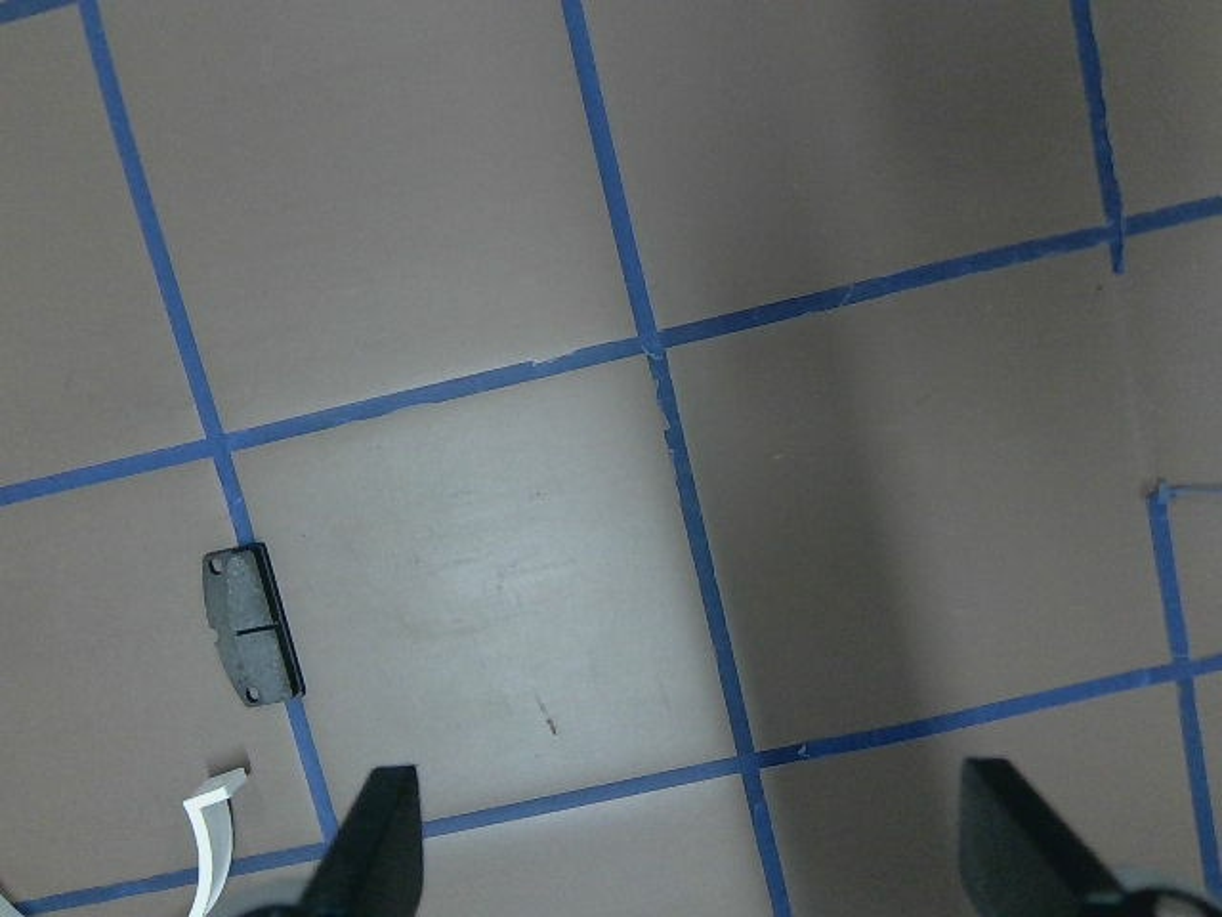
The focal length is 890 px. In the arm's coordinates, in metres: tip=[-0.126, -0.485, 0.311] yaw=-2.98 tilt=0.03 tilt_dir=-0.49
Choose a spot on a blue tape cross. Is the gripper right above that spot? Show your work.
Blue tape cross: pixel (249, 535)
Spot straight below the gripper: (658, 513)
Error right in the image ≈ -0.223 m
Error up in the image ≈ -0.008 m
Image right, in the arm's axes = (cos(yaw), sin(yaw)) = (cos(-2.98), sin(-2.98)) = (-0.987, -0.161)
Image up, in the arm's axes = (-sin(yaw), cos(yaw)) = (0.161, -0.987)
Move = error right · image right + error up · image up = -0.223 · (-0.987, -0.161) + (-0.008) · (0.161, -0.987) = (0.219, 0.044) m
Target = tip + move = (-0.126, -0.485) + (0.219, 0.044) = (0.093, -0.441) m
Distance to move = √(0.219² + 0.044²) = 0.223 m
Lined up (within 0.02 m)? 0.223 ≥ 0.02, so no
